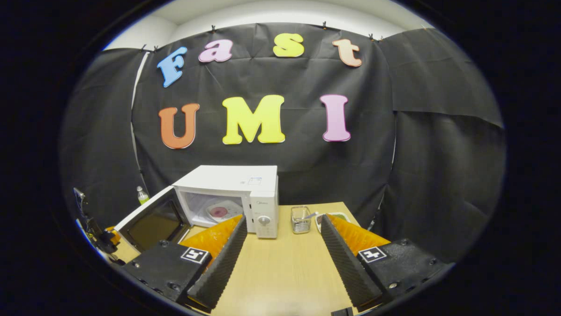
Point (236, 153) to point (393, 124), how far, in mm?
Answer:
1035 mm
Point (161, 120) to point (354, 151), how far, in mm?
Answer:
1142 mm
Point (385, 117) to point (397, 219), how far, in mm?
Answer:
797 mm
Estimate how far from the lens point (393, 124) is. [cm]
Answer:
76.4 cm
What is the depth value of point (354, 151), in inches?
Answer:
32.5 in
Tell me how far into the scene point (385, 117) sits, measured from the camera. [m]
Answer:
0.759 m
